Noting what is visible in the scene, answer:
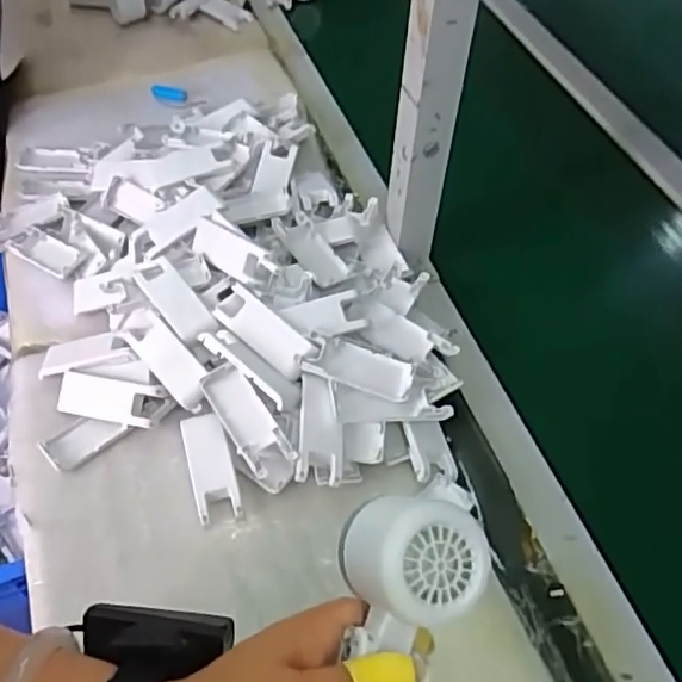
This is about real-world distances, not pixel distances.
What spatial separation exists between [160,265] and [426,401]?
283 mm

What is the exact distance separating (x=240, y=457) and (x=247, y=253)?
0.629ft

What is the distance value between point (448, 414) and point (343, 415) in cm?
9.2

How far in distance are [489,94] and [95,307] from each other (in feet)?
2.106

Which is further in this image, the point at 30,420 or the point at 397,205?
the point at 397,205

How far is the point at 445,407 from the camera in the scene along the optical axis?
2.023 ft

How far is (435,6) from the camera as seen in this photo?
22.96 inches

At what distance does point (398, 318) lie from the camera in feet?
2.205

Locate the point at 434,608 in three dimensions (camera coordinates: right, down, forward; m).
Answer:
(0.039, 0.124, 0.318)

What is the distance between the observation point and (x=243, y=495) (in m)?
0.584

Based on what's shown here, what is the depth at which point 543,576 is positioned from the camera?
0.558 m

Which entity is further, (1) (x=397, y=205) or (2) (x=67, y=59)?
(2) (x=67, y=59)

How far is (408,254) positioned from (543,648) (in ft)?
1.312

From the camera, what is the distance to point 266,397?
22.97 inches

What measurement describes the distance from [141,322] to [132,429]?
0.102m

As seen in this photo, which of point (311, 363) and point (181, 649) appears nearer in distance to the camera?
point (181, 649)

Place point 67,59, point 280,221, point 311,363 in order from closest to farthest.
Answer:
1. point 311,363
2. point 280,221
3. point 67,59

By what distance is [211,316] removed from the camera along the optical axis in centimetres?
62.7

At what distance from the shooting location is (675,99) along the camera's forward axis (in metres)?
1.349

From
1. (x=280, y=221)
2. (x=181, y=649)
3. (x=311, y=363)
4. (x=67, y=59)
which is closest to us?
(x=181, y=649)

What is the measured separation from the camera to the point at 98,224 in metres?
0.757

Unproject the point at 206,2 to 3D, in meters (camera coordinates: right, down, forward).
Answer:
(-0.222, -0.520, 1.099)

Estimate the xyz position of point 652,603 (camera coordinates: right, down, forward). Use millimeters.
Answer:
(322, 286, 778)
